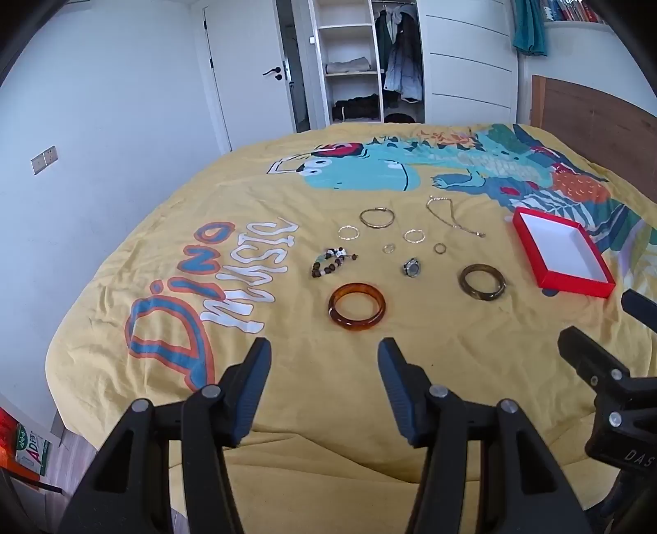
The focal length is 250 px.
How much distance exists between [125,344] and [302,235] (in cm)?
37.9

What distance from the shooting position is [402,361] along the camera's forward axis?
0.308ft

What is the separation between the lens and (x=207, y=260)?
44.0 cm

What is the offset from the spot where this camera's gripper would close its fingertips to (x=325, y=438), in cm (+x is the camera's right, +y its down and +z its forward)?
(0.0, 12.0, 7.9)

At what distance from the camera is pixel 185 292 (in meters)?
0.376

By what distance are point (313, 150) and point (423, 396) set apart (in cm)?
98.6

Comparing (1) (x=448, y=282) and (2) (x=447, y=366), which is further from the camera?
(1) (x=448, y=282)

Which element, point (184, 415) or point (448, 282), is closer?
point (184, 415)

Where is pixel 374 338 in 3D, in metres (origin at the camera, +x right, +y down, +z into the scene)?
(0.057, 0.072, 0.289)

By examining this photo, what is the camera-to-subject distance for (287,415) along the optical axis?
9.01 inches

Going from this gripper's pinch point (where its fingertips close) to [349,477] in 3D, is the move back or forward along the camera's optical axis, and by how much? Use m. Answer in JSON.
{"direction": "forward", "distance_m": 0.036}

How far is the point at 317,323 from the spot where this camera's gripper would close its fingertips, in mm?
183

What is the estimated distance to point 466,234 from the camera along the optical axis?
0.423 metres

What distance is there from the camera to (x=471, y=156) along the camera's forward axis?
727mm

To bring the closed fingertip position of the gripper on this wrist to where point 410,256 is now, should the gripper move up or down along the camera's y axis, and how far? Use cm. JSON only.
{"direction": "up", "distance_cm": 6.9}

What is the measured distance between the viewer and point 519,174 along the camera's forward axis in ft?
2.024

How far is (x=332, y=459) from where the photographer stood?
0.607 feet

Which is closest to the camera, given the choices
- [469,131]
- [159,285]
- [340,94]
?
[159,285]

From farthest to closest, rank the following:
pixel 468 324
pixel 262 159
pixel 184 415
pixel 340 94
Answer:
pixel 340 94
pixel 262 159
pixel 468 324
pixel 184 415

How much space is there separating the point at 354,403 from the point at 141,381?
288mm

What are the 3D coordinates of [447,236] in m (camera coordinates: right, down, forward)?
(0.224, -0.075, 0.424)

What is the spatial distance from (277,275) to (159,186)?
1.650 m

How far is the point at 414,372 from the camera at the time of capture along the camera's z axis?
0.086 meters

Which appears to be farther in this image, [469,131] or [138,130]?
[138,130]

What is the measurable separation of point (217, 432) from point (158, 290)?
43.6cm

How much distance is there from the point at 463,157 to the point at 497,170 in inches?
5.43

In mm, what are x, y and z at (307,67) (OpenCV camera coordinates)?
(-133, -1524, 1358)
